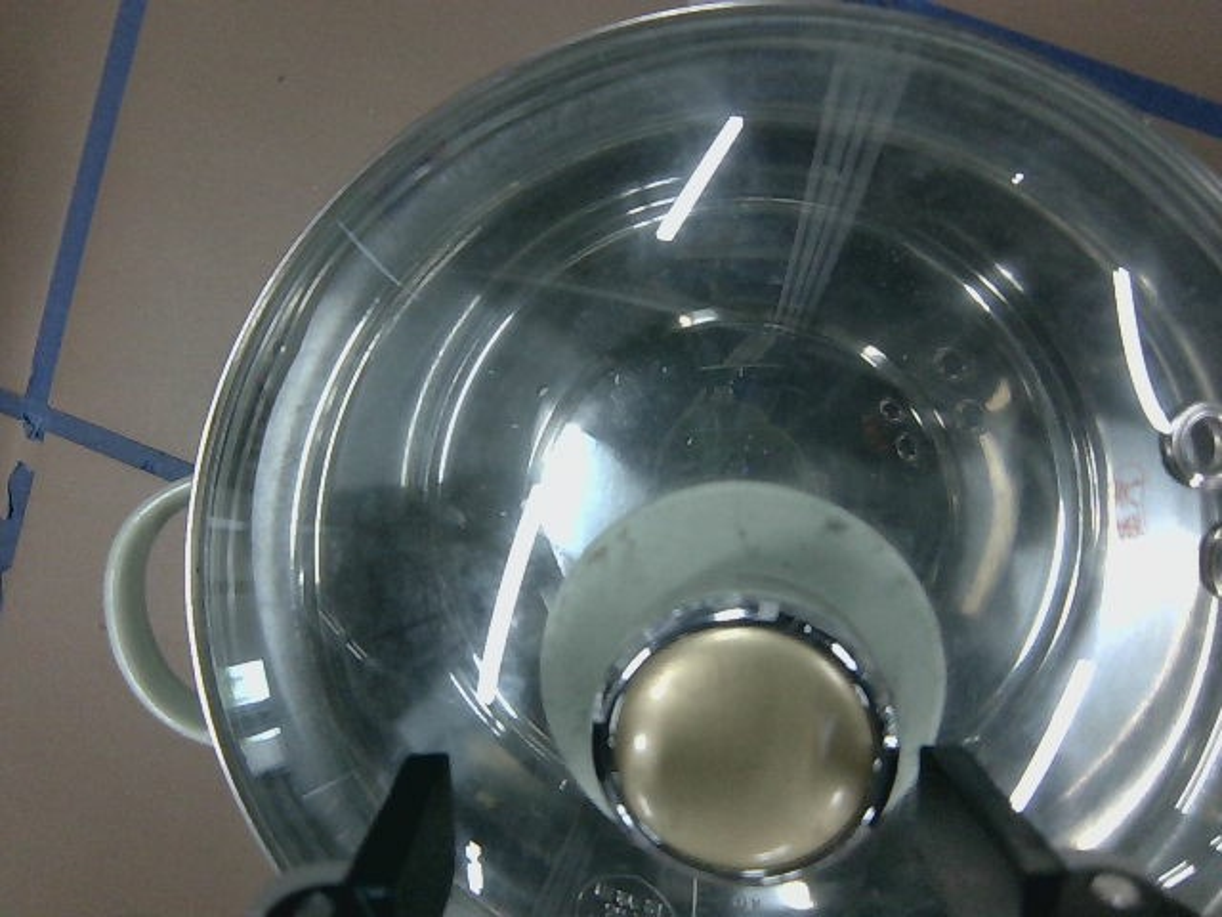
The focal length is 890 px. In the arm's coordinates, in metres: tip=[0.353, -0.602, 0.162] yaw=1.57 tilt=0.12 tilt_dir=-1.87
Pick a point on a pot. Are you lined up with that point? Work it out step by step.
Pot: at (715, 434)
Going straight down, the gripper lands at: (680, 778)
Offset right in the picture ≈ 0.007 m
Offset up in the picture ≈ 0.059 m
Picture right, in the arm's axes = (cos(yaw), sin(yaw)) = (cos(1.57), sin(1.57)) = (0.001, 1.000)
Picture up, in the arm's axes = (-sin(yaw), cos(yaw)) = (-1.000, 0.001)
Move = offset right × picture right + offset up × picture up = 0.007 × (0.001, 1.000) + 0.059 × (-1.000, 0.001) = (-0.059, 0.007) m
Goal = tip + move = (0.353, -0.602) + (-0.059, 0.007) = (0.294, -0.595) m
Length of the move = √((-0.059)² + 0.007²) = 0.059 m
Lined up (within 0.02 m)? 0.059 ≥ 0.02, so no
